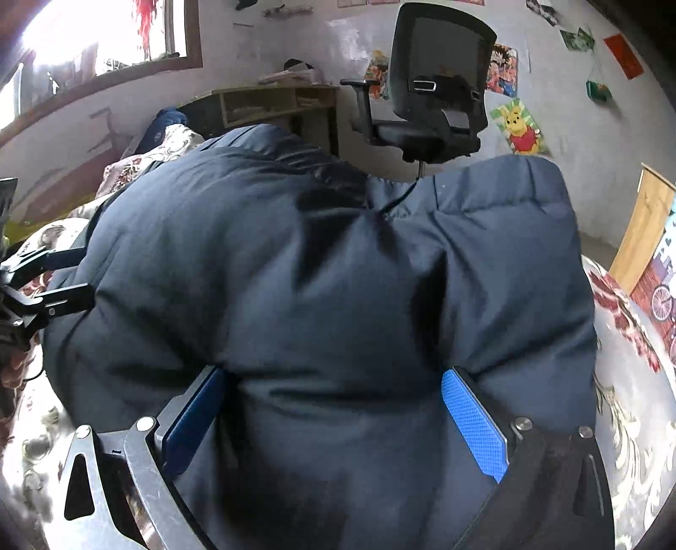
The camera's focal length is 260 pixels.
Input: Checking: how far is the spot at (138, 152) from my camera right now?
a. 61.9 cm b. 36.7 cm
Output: a
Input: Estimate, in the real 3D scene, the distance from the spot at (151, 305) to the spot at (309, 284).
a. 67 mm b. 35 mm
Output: a
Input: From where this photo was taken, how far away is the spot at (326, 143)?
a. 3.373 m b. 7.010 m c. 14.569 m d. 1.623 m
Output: d
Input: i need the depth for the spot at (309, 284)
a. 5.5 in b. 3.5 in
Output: b
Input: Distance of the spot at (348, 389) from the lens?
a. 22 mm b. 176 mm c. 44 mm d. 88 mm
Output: d
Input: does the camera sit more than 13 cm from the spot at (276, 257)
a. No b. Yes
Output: a
